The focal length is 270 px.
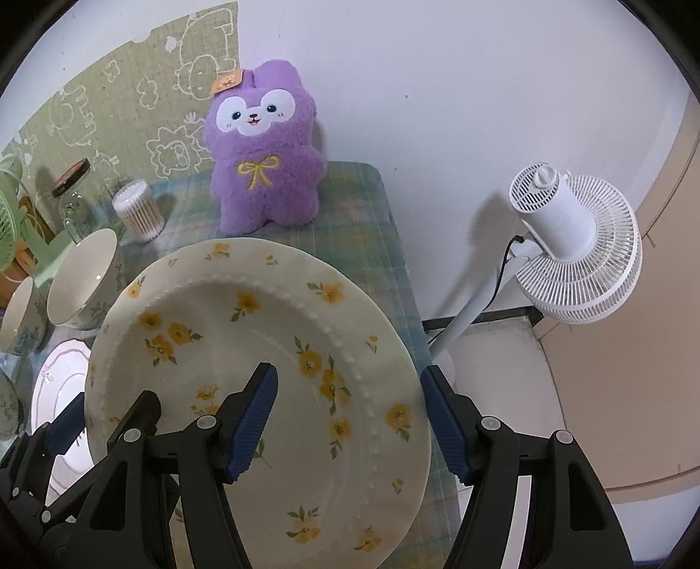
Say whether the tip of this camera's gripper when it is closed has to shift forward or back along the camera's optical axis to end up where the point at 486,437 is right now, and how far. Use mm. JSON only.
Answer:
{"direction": "back", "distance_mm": 62}

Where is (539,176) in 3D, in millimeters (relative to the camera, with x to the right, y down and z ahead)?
(283, -182, 293)

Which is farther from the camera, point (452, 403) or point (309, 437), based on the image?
point (309, 437)

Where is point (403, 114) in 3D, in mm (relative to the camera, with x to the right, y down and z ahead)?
(85, -282, 334)

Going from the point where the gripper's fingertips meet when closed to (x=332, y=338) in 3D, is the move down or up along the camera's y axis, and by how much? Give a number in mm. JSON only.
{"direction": "up", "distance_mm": 19}

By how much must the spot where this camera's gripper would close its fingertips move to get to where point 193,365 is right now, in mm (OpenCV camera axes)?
(-94, 3, 10)

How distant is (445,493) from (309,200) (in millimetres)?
319

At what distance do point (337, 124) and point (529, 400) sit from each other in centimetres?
116.5

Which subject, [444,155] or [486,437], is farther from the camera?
[444,155]

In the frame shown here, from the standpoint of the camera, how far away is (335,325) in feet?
0.394

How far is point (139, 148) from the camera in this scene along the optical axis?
28.8 centimetres

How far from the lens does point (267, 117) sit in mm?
235

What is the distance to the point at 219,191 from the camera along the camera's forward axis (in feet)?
0.871

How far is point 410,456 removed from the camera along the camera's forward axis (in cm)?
10.0

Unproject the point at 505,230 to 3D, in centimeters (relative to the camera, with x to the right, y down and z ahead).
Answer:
(39.6, -17.6, 58.3)

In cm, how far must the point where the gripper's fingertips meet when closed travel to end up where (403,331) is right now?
12.1

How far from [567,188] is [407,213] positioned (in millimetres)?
318

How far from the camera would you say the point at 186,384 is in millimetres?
136

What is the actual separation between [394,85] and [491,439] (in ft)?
1.368

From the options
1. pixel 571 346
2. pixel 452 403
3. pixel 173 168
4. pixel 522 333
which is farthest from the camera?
pixel 522 333

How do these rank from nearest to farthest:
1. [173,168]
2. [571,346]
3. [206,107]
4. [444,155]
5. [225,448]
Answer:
[225,448]
[206,107]
[173,168]
[444,155]
[571,346]

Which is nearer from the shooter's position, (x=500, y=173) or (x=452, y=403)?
(x=452, y=403)

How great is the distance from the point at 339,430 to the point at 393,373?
4.0cm

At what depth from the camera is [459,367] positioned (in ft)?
3.207

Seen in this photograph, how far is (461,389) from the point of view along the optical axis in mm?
930

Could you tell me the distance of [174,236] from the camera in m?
0.301

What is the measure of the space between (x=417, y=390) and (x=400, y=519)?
0.205 feet
